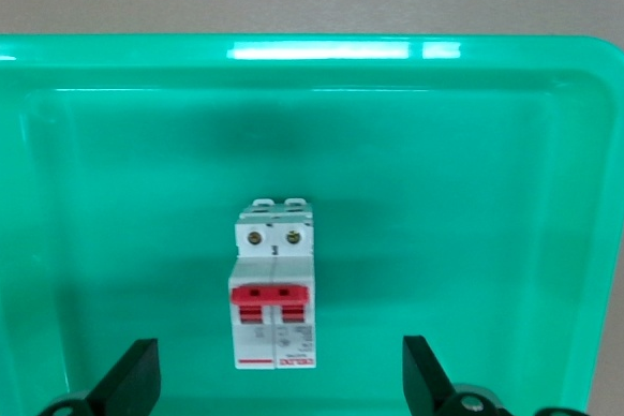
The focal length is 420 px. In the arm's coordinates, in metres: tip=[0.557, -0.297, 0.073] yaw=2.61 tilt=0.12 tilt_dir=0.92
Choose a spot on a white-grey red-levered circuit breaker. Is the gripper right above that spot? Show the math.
White-grey red-levered circuit breaker: at (273, 278)
Spot straight below the gripper: (282, 327)
Offset right in the image ≈ -0.003 m
Offset up in the image ≈ 0.021 m
Image right, in the arm's axes = (cos(yaw), sin(yaw)) = (cos(2.61), sin(2.61)) = (-0.862, 0.507)
Image up, in the arm's axes = (-sin(yaw), cos(yaw)) = (-0.507, -0.862)
Move = offset right · image right + offset up · image up = -0.003 · (-0.862, 0.507) + 0.021 · (-0.507, -0.862) = (-0.008, -0.020) m
Target = tip + move = (0.557, -0.297) + (-0.008, -0.020) = (0.549, -0.317) m
Distance to move = √((-0.008)² + (-0.020)²) = 0.022 m
Lined up (within 0.02 m)? 0.022 ≥ 0.02, so no
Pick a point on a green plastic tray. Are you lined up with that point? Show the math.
Green plastic tray: at (461, 165)
Spot straight below the gripper: (282, 327)
Offset right in the image ≈ 0.094 m
Offset up in the image ≈ 0.057 m
Image right, in the arm's axes = (cos(yaw), sin(yaw)) = (cos(2.61), sin(2.61)) = (-0.862, 0.507)
Image up, in the arm's axes = (-sin(yaw), cos(yaw)) = (-0.507, -0.862)
Move = offset right · image right + offset up · image up = 0.094 · (-0.862, 0.507) + 0.057 · (-0.507, -0.862) = (-0.110, -0.001) m
Target = tip + move = (0.557, -0.297) + (-0.110, -0.001) = (0.447, -0.298) m
Distance to move = √((-0.110)² + (-0.001)²) = 0.110 m
Lined up (within 0.02 m)? 0.110 ≥ 0.02, so no
